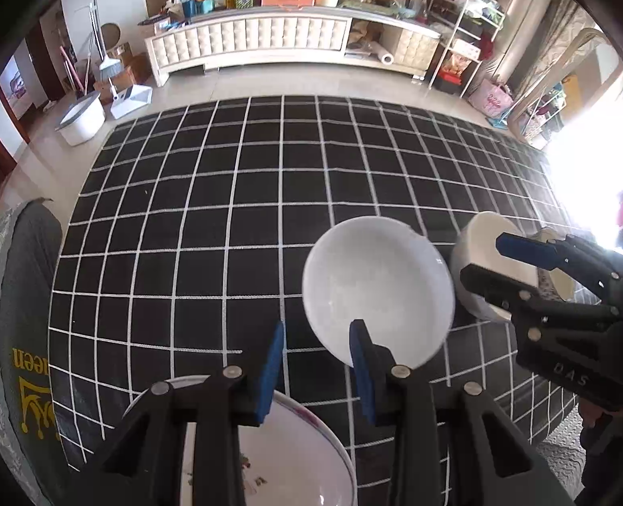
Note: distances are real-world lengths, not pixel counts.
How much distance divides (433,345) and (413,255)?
0.071 m

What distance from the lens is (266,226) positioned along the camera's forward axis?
0.228 meters

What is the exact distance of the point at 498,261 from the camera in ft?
0.670

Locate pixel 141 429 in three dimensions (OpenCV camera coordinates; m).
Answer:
(-0.050, 0.051, 0.044)

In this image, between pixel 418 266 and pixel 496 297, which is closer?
pixel 496 297

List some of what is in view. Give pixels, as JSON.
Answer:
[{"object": "window", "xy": [583, 161]}]

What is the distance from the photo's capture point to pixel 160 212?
0.737 ft

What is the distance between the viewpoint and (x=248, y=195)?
24.1cm

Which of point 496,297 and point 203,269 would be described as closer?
point 496,297

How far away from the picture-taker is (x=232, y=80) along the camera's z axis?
1033 mm

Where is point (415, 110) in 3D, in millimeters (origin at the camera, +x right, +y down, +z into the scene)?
(176, -246, 342)

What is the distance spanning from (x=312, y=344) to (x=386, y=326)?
0.203 feet

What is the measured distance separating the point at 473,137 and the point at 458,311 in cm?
33.6

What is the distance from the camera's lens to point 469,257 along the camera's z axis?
0.564ft

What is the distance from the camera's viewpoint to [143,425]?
0.045 m

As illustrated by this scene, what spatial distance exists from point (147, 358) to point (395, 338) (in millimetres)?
211

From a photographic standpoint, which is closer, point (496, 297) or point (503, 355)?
point (496, 297)

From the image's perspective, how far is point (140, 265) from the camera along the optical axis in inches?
7.89
